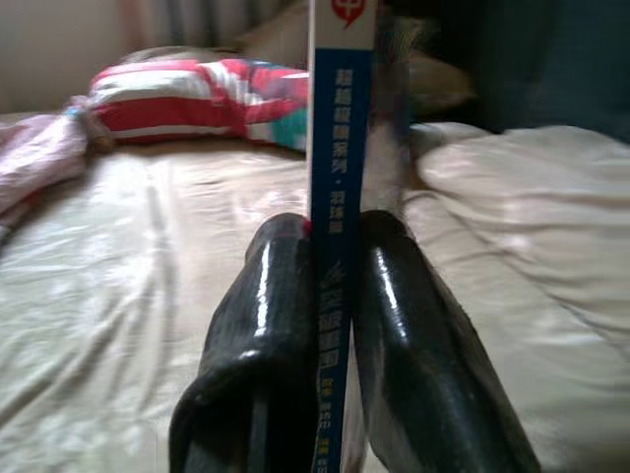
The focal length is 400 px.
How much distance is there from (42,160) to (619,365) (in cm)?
107.4

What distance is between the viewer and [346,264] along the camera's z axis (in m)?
0.09

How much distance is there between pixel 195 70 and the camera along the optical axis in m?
1.01

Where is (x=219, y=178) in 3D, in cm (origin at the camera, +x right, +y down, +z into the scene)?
(-21.9, -12.5, 91.3)

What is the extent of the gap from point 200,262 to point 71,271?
0.701 ft

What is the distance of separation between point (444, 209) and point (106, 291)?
65.4 centimetres

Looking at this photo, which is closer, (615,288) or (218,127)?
(615,288)

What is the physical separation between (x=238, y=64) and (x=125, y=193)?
439 mm

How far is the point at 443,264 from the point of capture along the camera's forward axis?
27.18 inches

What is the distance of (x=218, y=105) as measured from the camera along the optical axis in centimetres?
100.2

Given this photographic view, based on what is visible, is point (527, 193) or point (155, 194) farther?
point (155, 194)

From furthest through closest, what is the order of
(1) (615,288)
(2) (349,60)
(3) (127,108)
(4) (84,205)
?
(3) (127,108) → (4) (84,205) → (1) (615,288) → (2) (349,60)

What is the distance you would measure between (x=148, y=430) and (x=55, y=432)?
103 mm

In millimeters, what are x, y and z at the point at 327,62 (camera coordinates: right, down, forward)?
(2, -29, 68)

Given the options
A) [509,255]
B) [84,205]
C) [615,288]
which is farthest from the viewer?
[84,205]

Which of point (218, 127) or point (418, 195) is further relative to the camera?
point (218, 127)

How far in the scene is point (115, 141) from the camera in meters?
1.04

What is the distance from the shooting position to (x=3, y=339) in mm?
547

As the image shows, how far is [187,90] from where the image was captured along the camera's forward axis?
0.99 m

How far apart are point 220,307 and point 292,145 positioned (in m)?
0.95

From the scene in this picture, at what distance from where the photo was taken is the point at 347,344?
9.5 cm

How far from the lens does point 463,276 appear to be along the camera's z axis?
26.13 inches

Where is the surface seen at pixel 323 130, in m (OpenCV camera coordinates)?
(0.002, -0.019, 0.072)
